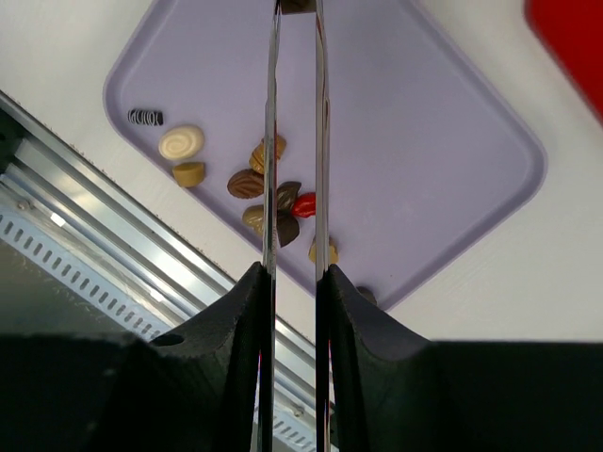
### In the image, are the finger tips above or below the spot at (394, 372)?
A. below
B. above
B.

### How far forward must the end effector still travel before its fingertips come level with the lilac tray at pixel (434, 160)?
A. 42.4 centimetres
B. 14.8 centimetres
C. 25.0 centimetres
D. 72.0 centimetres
B.

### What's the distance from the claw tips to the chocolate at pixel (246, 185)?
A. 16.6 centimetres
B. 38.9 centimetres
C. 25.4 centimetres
A.

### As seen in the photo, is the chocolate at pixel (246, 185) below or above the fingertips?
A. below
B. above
B.

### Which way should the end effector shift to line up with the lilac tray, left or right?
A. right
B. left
A.

